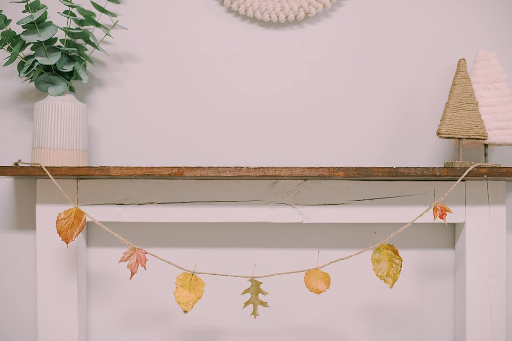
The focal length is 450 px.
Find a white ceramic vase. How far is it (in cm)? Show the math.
Location: (60, 132)
Opposite edges: (60, 165), (61, 95)
Size in pixels = sqrt((61 - 60)**2 + (165 - 95)**2) = 70 px
True size ~ 16.5 cm
Distance from the camera = focal length * true size / size in pixels = 450 * 16.5 / 70 = 106.1 cm
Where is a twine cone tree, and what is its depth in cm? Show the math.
Location: (462, 114)
Opposite edges: (460, 166), (463, 58)
Size in pixels = sqrt((463 - 460)**2 + (166 - 58)**2) = 108 px
True size ~ 24.2 cm
Distance from the camera = focal length * true size / size in pixels = 450 * 24.2 / 108 = 100.8 cm
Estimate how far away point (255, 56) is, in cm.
120.2
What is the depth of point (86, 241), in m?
1.192
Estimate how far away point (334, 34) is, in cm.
119.7
